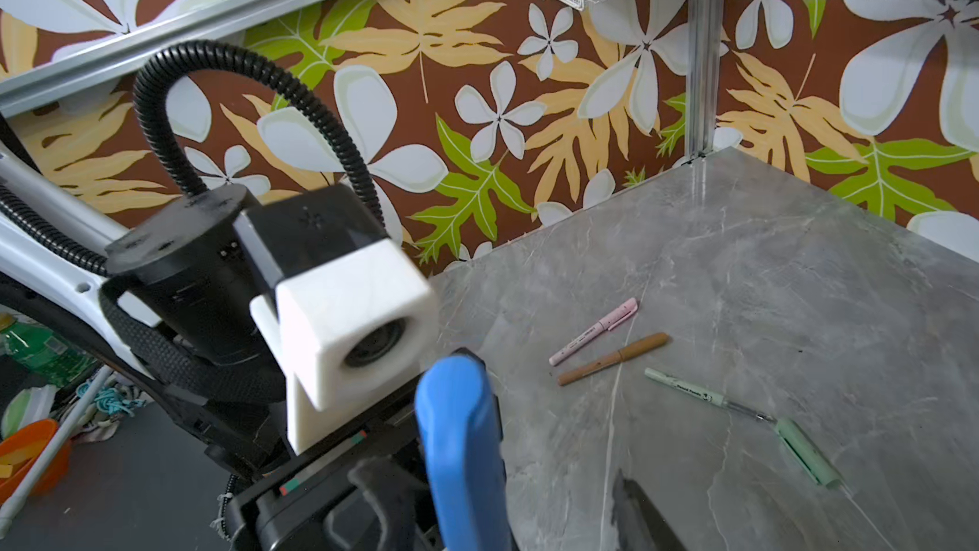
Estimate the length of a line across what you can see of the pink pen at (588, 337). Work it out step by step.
Real size ≈ 13.6 cm
Edges: (551, 364), (637, 302)
Size in the image = √((637 − 551)² + (364 − 302)²) = 106 px
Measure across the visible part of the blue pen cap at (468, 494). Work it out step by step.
Real size ≈ 1.3 cm
Edges: (433, 501), (503, 488)
Size in the image = √((503 − 433)² + (501 − 488)²) = 71 px
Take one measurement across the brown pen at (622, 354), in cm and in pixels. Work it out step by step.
Real size ≈ 13.8 cm
Edges: (558, 382), (668, 335)
Size in the image = √((668 − 558)² + (382 − 335)²) = 120 px
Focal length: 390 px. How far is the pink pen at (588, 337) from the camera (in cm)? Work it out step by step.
Distance from the camera = focal length × real size ÷ size in the image = 390 × 13.6 ÷ 106 = 50.0 cm
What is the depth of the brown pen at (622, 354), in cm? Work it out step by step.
Distance from the camera = focal length × real size ÷ size in the image = 390 × 13.8 ÷ 120 = 44.9 cm
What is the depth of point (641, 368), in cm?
44.9
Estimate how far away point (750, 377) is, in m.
0.41
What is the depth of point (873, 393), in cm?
36.5
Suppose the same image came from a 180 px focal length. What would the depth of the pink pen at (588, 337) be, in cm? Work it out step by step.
Distance from the camera = focal length × real size ÷ size in the image = 180 × 13.6 ÷ 106 = 23.1 cm
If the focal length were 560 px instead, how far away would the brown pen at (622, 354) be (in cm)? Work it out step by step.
Distance from the camera = focal length × real size ÷ size in the image = 560 × 13.8 ÷ 120 = 64.4 cm
